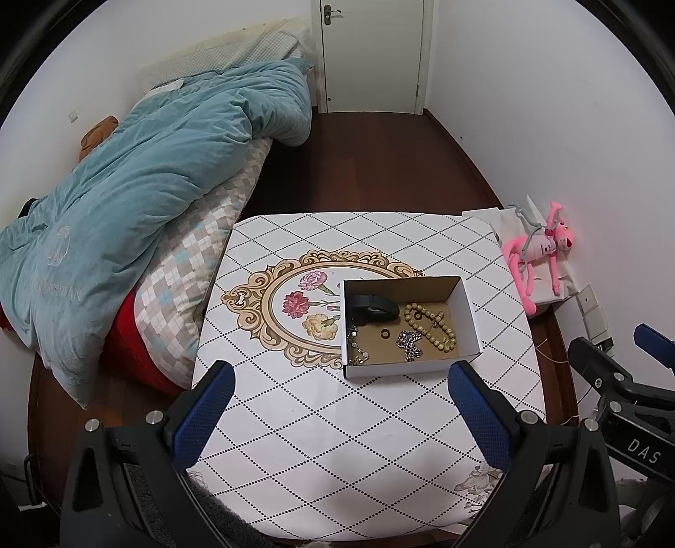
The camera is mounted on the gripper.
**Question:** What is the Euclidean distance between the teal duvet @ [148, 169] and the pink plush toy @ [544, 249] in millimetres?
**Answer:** 1125 millimetres

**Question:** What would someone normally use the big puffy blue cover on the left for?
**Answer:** Keeping warm in bed

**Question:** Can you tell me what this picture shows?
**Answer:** A robot's grippers reach toward a table with a patterned cover and an open box of jewelry-like items, in a bedroom with an unmade bed and a closed door.

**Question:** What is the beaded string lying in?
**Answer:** An open cardboard box

